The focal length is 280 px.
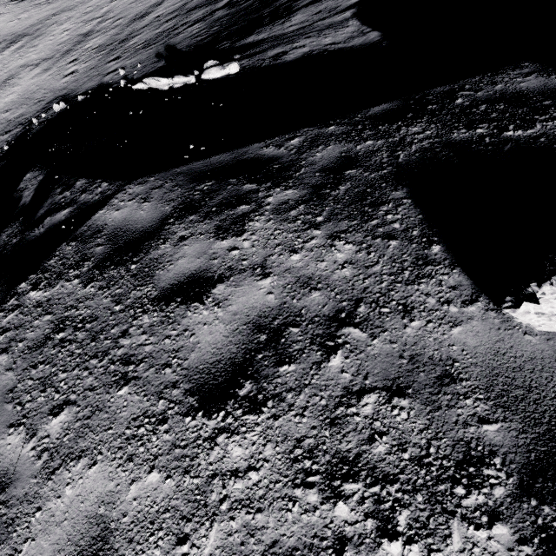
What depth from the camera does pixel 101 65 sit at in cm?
2009

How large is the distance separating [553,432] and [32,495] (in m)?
3.51

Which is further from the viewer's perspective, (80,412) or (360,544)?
(80,412)

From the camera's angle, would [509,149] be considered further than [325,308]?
Yes

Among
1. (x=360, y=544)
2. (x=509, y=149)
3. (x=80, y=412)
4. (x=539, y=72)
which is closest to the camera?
(x=360, y=544)

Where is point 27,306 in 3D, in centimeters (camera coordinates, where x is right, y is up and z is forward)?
(-285, -32, 316)

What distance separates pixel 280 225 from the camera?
297 cm

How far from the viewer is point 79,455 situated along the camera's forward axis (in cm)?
213

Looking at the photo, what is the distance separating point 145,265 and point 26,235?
333cm

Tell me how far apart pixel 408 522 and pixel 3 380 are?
3563 mm

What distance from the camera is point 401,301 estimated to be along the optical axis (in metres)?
2.22

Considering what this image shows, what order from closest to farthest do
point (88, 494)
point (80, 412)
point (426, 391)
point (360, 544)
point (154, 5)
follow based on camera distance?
point (360, 544)
point (426, 391)
point (88, 494)
point (80, 412)
point (154, 5)

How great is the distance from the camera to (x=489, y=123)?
3.45 m

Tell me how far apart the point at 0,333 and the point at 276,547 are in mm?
3462

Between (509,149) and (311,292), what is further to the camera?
(509,149)

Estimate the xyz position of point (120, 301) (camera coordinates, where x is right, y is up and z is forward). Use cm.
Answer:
(-164, -24, 289)

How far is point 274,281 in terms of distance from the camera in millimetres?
2598

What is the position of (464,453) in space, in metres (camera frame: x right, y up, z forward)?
(1.10, -1.04, 1.64)

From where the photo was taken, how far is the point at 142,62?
1650 cm

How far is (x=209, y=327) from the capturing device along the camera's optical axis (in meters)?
2.48

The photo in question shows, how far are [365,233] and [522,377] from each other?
1.58 metres

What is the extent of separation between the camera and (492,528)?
1.47 meters

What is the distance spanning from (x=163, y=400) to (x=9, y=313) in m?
2.42
